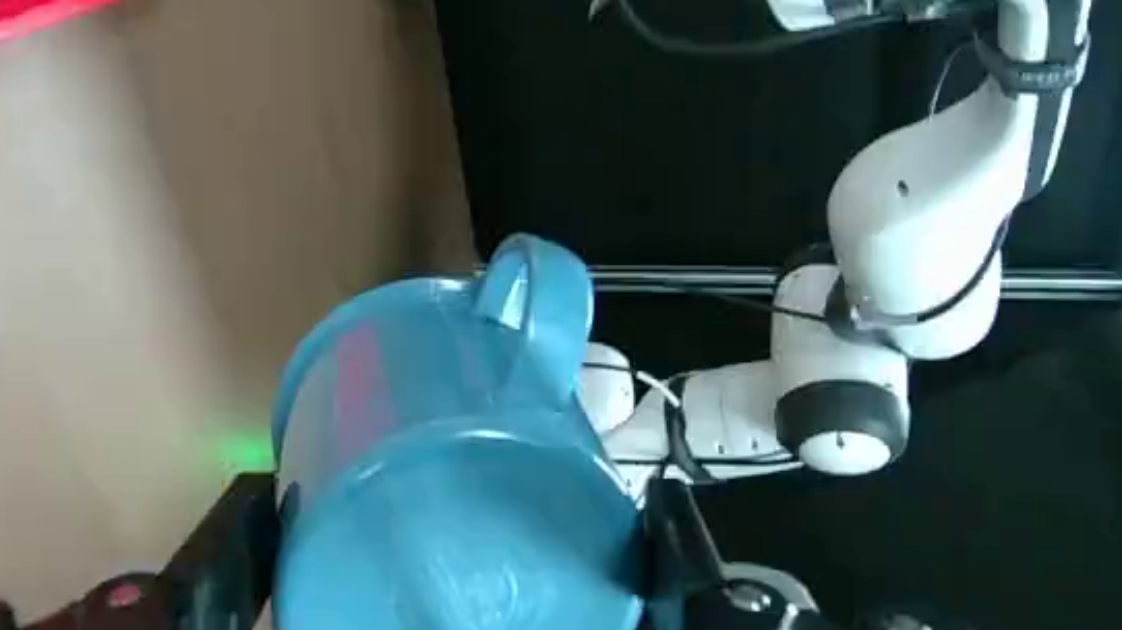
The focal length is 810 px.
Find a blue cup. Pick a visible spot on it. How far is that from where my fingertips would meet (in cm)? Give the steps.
Where the fingertips would meet: at (464, 502), depth: about 15.6 cm
Blue cup: at (454, 581), depth: about 12.7 cm
Ahead = object depth - fingertip depth = 12.7 - 15.6 = -2.9 cm
Right of the fingertips: about 0.0 cm
Down from the fingertips: about 0.3 cm
Total distance = sqrt(ahead^2 + right^2 + down^2) = sqrt((-2.9)^2 + 0.0^2 + 0.3^2) = 2.9 cm
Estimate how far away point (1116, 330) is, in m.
1.177
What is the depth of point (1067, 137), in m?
1.165
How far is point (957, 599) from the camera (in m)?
0.899
